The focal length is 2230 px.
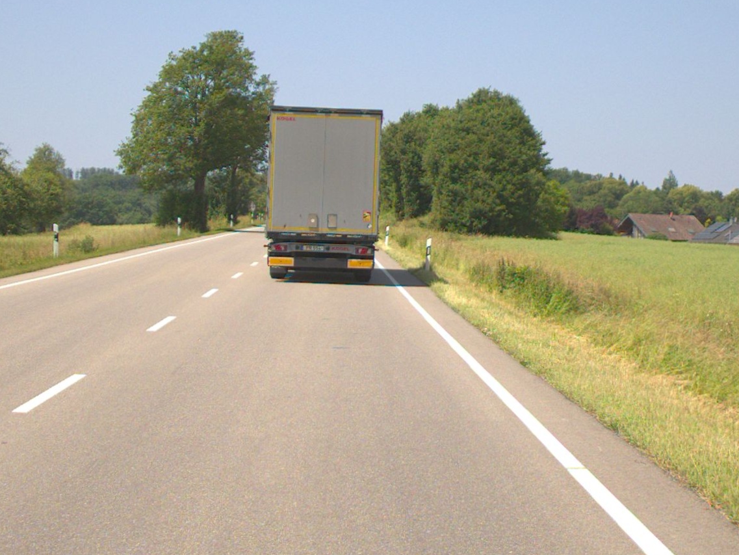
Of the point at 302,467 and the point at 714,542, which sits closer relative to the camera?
the point at 714,542

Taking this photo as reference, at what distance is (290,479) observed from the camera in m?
13.0

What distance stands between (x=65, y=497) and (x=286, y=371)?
981 cm

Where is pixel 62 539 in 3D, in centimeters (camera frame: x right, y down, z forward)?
(-144, 122, 1046)

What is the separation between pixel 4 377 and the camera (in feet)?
65.4

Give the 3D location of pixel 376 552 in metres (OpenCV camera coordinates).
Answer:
(0.03, 1.25, 10.23)

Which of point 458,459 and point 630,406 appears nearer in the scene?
point 458,459

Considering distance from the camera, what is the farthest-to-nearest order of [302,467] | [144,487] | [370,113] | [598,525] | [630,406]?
1. [370,113]
2. [630,406]
3. [302,467]
4. [144,487]
5. [598,525]

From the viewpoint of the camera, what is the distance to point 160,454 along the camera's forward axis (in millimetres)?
14082

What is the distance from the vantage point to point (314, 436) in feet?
50.5

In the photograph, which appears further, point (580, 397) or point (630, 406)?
point (580, 397)

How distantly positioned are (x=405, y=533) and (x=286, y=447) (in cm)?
391

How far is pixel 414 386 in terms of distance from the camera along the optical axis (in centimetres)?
2017

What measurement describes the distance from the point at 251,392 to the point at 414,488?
6.63 meters

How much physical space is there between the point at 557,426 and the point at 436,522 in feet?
17.8

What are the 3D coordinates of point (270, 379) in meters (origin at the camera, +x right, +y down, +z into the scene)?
(-0.92, 0.94, 20.83)

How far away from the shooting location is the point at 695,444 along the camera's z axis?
14890 millimetres

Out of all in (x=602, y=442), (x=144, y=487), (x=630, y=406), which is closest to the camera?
(x=144, y=487)

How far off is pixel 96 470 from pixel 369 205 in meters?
36.7

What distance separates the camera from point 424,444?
49.6 ft

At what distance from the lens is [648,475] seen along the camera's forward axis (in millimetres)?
13349

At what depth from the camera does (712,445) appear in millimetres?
15118

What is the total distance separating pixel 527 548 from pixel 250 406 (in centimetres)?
742
